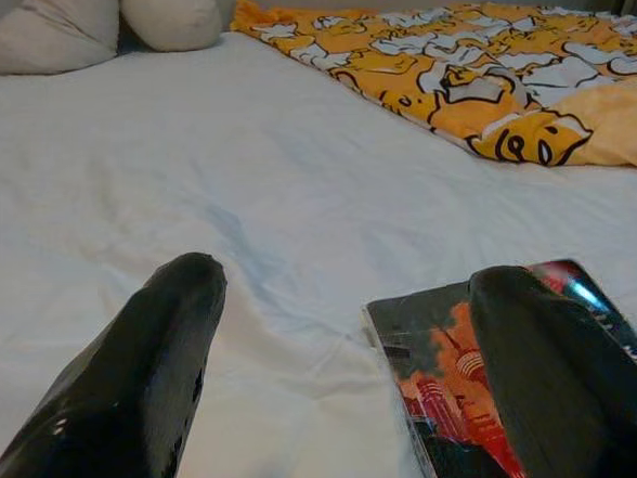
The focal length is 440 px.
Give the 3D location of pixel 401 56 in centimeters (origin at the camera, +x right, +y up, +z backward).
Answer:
(14.5, 32.0, -78.1)

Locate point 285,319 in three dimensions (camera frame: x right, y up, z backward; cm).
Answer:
(-2.1, -5.1, -28.0)

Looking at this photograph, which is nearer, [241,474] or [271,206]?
[241,474]

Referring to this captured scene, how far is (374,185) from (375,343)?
0.203 metres

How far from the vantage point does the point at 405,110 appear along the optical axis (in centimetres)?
57.8

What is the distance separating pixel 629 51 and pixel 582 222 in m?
0.576

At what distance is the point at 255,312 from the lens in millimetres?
284

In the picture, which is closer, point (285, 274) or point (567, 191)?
point (285, 274)

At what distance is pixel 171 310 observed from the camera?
0.074m

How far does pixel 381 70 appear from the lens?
28.37 inches

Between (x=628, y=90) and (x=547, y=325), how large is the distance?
1.817ft

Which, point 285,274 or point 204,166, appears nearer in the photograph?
point 285,274

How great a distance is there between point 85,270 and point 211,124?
308 millimetres

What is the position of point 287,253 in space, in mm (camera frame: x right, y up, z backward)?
(-24, -11, -340)

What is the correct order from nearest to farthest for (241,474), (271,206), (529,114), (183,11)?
1. (241,474)
2. (271,206)
3. (529,114)
4. (183,11)

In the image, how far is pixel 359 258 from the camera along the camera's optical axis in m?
0.334

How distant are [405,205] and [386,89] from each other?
309 millimetres

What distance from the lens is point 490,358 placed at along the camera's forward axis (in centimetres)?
9.6

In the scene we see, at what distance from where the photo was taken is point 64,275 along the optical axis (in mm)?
318

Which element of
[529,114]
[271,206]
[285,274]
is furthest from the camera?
[529,114]

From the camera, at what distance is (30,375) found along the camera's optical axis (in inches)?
9.65

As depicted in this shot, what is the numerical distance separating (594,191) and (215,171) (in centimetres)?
36.8

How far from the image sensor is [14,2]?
36.09 inches
